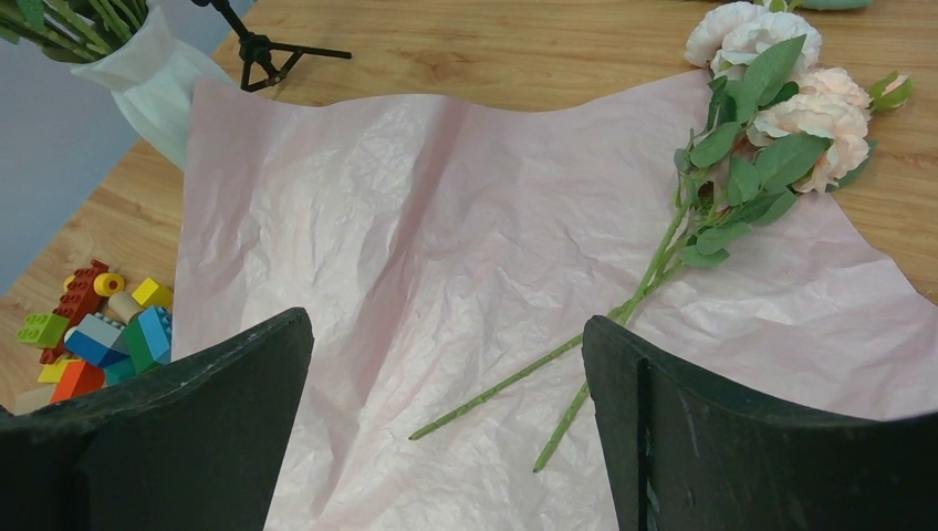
<question>Give the sideways direction in the photo in which the leaf located at (715, 146) must be moved to align with the gripper.</question>
<answer>Left.</answer>
<question>what side of the gripper is the flower located at (819, 115) on, horizontally speaking, in this image?</question>
<answer>Right.</answer>
